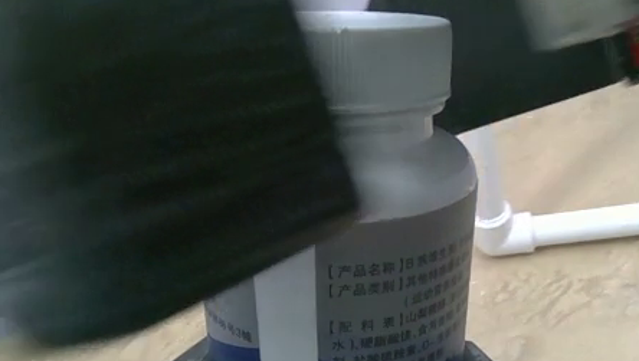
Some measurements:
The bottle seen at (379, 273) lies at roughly 9.5 centimetres from the camera.
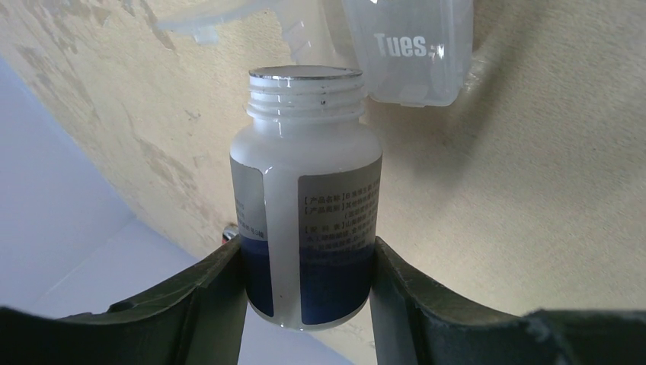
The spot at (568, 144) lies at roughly 10.8 centimetres from the camera.
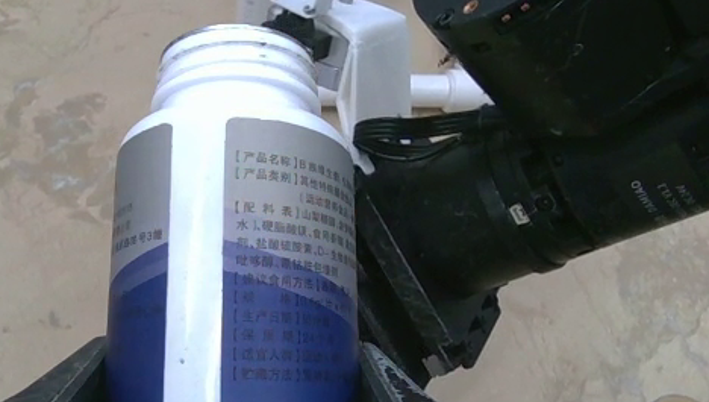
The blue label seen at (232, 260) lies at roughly 11.2 centimetres from the camera.
